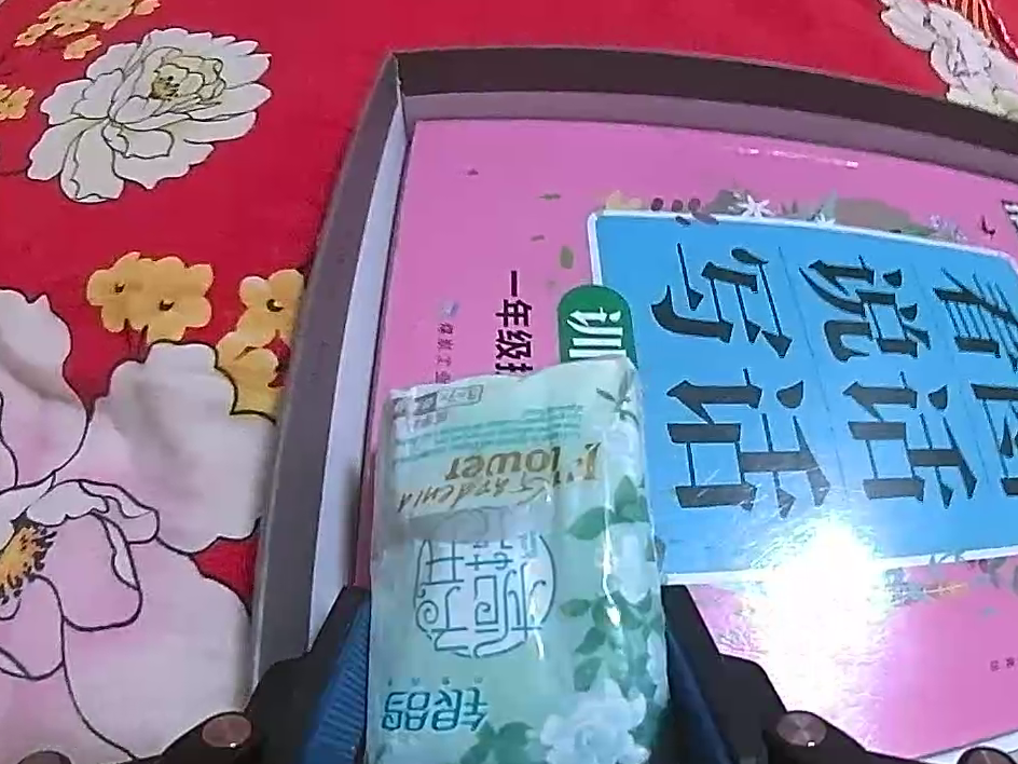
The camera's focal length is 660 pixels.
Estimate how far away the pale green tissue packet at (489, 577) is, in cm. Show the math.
Real span ≈ 4.9 cm
Edges: (372, 584), (657, 568)
Apparent span = √((657 − 372)² + (584 − 568)²) = 285 px
Distance from the camera = focal length × real span ÷ apparent span = 660 × 4.9 ÷ 285 = 11.3 cm
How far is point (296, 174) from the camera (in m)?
0.192
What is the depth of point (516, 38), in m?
0.236
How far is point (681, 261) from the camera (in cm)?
18.5
